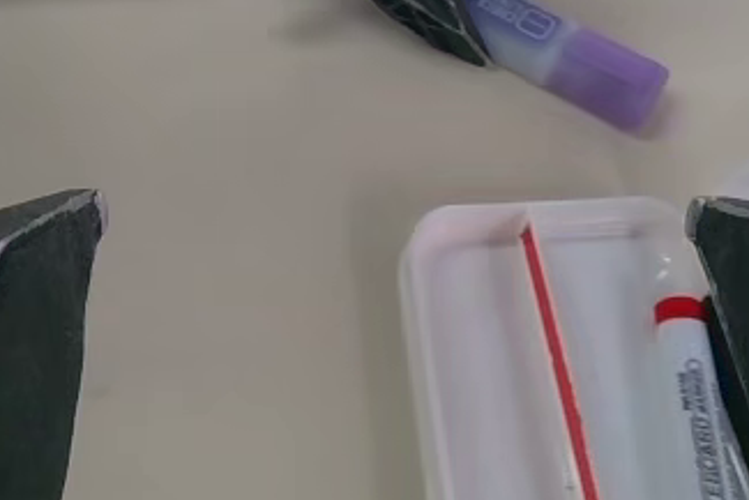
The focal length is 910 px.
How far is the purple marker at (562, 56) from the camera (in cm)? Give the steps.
Physical size ≈ 7.0 cm
Edges: (468, 9), (655, 103)
Size in the image = √((655 - 468)² + (103 - 9)²) = 209 px
Depth = focal length · physical size / size in the image = 910 · 7.0 / 209 = 30.5 cm
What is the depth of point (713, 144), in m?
0.301
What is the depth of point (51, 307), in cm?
8.4
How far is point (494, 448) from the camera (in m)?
0.236
